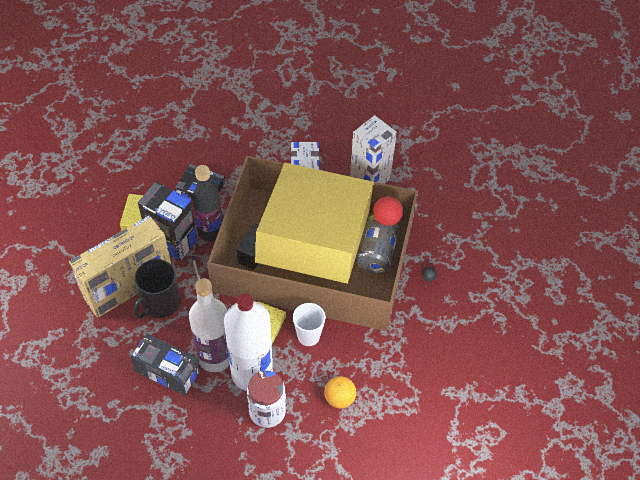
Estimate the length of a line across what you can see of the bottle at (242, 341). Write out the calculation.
True size ≈ 8.5 cm
Endpoints: (227, 344), (270, 338)
Size in pixels = √((270 - 227)² + (344 - 338)²) = 43 px
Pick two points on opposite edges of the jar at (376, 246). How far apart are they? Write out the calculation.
True size ≈ 10.7 cm
Endpoints: (370, 272), (382, 225)
Size in pixels = √((382 - 370)² + (272 - 225)²) = 49 px
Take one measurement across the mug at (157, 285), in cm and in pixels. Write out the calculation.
True size ≈ 12.7 cm
Endpoints: (157, 259), (157, 317)
Size in pixels = 317 - 259 = 58 px
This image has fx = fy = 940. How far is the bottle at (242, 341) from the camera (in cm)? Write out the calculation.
Depth = focal length · true size / size in pixels = 940 · 8.5 / 43 = 185.8 cm
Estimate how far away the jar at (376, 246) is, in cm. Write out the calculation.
Depth = focal length · true size / size in pixels = 940 · 10.7 / 49 = 205.3 cm
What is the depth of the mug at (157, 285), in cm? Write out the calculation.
Depth = focal length · true size / size in pixels = 940 · 12.7 / 58 = 205.8 cm
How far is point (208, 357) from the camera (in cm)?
192.7
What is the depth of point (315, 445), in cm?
190.3
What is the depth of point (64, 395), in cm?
195.1
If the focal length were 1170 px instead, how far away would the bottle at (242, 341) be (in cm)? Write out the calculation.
Depth = focal length · true size / size in pixels = 1170 · 8.5 / 43 = 231.3 cm
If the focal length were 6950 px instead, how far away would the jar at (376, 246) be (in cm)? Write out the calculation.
Depth = focal length · true size / size in pixels = 6950 · 10.7 / 49 = 1517.7 cm
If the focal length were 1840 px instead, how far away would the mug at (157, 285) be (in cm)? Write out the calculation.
Depth = focal length · true size / size in pixels = 1840 · 12.7 / 58 = 402.9 cm
